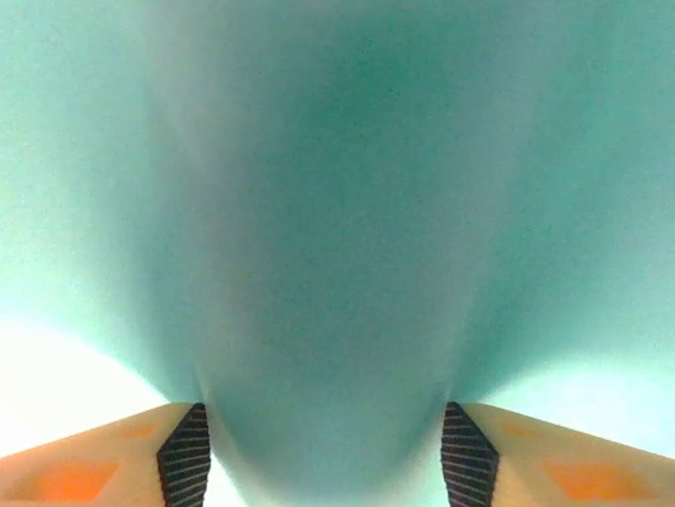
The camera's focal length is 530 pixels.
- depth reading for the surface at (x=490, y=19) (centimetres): 8.0
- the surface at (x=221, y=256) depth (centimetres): 9.7
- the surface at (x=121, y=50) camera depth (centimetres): 8.1
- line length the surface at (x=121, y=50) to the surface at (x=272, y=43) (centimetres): 2.4
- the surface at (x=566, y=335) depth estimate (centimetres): 10.5
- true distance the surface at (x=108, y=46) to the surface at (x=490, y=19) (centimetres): 6.0
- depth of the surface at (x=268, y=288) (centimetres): 10.0
